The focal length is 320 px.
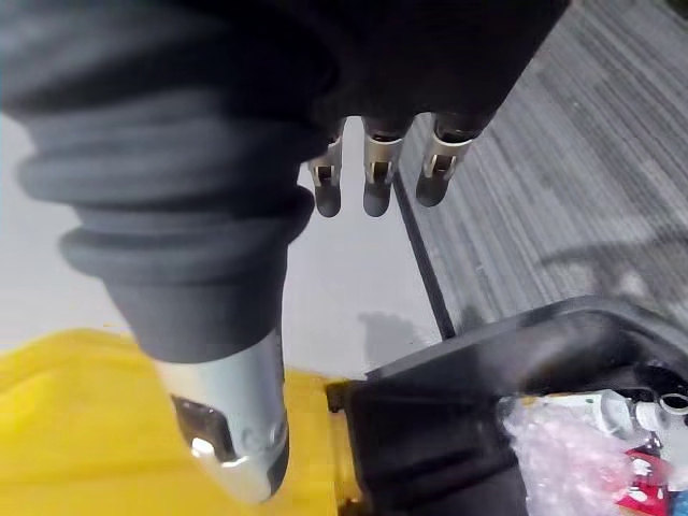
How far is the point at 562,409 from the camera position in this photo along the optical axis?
1.300 ft

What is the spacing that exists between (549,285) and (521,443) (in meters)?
0.303

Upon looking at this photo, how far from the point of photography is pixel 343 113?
7.0cm

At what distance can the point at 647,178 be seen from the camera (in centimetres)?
53.2

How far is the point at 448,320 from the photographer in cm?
71.5

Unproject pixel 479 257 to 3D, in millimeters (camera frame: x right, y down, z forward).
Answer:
(315, -25, 707)

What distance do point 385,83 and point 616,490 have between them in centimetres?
49.9

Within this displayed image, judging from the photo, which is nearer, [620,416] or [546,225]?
[620,416]

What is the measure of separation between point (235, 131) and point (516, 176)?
0.788 meters

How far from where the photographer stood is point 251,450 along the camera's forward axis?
0.072 meters

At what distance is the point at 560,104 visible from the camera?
0.677 meters

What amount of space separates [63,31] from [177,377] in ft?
0.175

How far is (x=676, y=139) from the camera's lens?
20.37 inches

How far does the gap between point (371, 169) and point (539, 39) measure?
9.1 cm

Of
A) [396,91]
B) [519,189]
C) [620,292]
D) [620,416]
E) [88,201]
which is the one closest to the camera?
[88,201]

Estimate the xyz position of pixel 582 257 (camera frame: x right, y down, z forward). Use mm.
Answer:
(434, -20, 570)

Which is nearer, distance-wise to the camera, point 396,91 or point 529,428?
point 396,91

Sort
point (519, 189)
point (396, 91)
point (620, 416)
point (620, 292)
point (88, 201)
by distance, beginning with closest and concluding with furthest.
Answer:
point (88, 201)
point (396, 91)
point (620, 416)
point (620, 292)
point (519, 189)

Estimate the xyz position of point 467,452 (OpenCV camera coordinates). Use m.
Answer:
(0.160, 0.223, 0.394)

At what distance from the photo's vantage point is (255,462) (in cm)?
7.4

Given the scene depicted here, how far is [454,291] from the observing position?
2.391 ft

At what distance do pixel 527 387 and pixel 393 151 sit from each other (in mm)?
401
